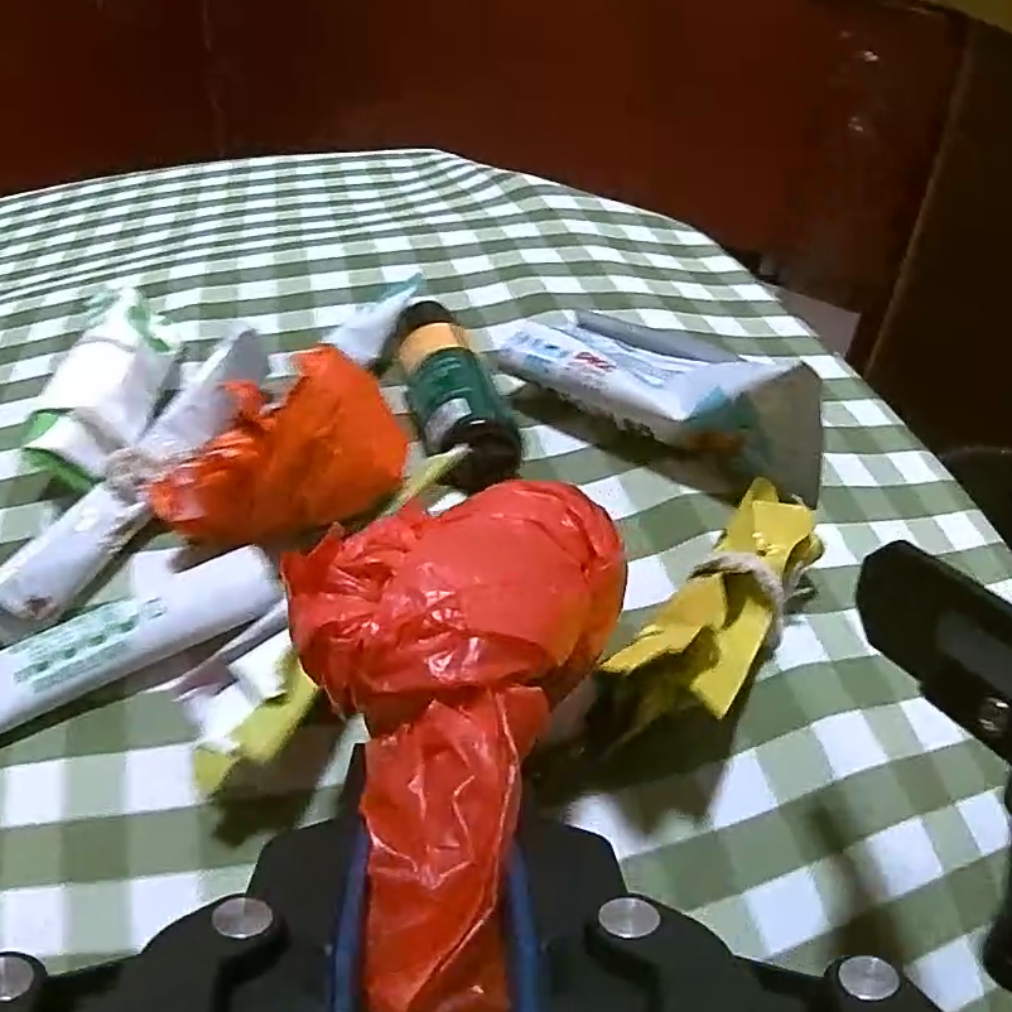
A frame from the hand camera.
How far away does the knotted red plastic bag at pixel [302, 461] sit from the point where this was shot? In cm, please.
About 16.5 cm from the camera.
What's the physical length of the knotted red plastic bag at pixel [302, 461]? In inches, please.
Best guess, 2.3 in.
